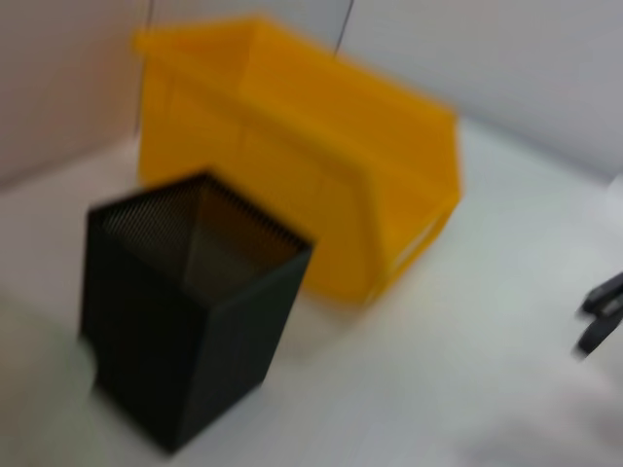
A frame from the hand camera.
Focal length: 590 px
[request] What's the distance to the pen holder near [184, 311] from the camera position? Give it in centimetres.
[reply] 25.3 centimeters
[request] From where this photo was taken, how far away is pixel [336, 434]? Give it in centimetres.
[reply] 34.4 centimeters
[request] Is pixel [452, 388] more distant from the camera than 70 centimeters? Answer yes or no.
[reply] no
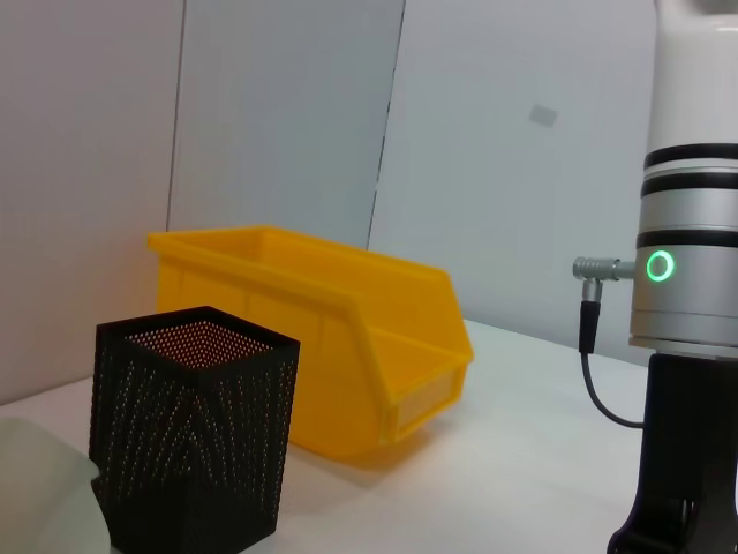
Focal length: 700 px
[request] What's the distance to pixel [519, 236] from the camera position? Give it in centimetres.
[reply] 89.5 centimeters
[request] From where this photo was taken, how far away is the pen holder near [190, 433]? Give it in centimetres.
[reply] 31.5 centimeters
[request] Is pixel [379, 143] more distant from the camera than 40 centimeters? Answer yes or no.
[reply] yes
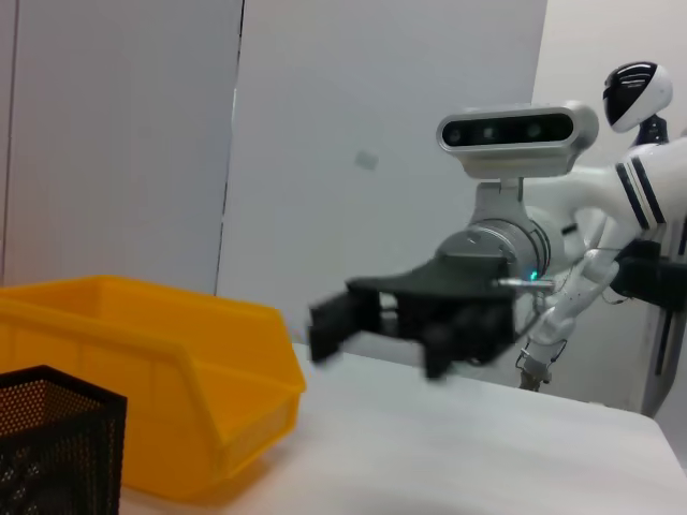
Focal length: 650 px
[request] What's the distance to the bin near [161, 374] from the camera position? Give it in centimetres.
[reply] 44.7 centimeters
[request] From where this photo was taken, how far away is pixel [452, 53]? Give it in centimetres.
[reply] 86.3 centimeters
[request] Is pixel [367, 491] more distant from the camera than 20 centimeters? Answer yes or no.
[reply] yes
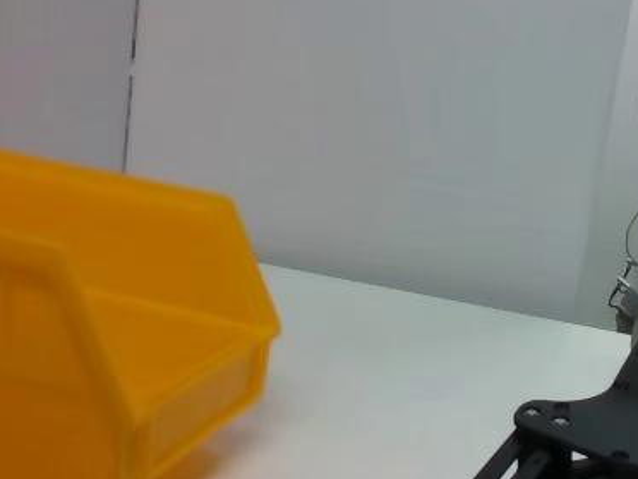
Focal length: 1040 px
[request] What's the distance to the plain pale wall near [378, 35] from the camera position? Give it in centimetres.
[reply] 86.1 centimeters
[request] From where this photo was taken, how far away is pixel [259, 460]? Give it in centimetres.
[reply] 52.2 centimeters
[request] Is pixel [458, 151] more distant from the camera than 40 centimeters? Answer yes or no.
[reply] yes
